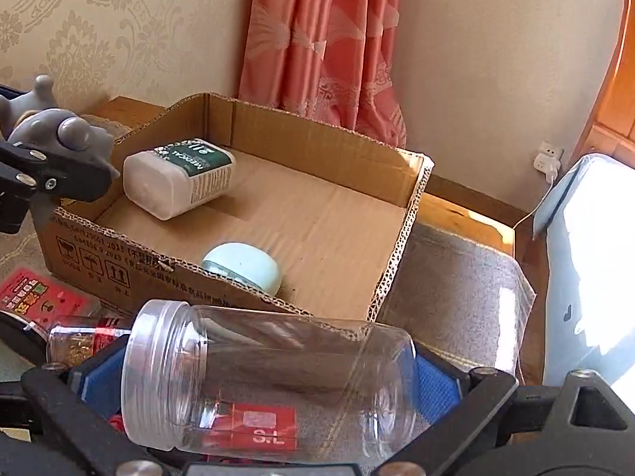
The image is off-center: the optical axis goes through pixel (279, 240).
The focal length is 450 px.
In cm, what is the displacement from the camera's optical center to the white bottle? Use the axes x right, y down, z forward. (-7.3, -4.8, 35.1)
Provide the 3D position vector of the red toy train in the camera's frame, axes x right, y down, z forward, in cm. (-0.5, 5.3, 11.6)
